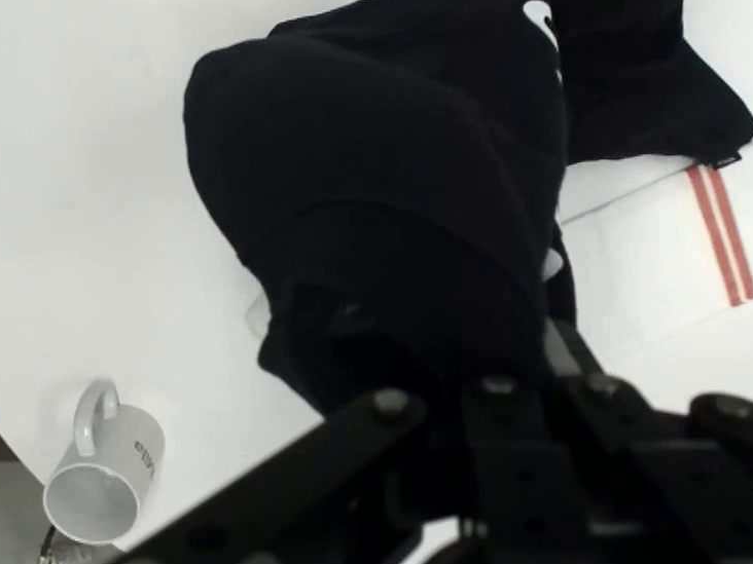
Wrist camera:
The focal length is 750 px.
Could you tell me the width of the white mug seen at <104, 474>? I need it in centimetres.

~7.8 centimetres

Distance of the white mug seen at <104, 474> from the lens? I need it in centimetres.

~69.0 centimetres

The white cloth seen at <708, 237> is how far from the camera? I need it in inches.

~25.5 inches

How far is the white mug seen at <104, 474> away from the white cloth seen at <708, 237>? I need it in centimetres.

~57.6 centimetres

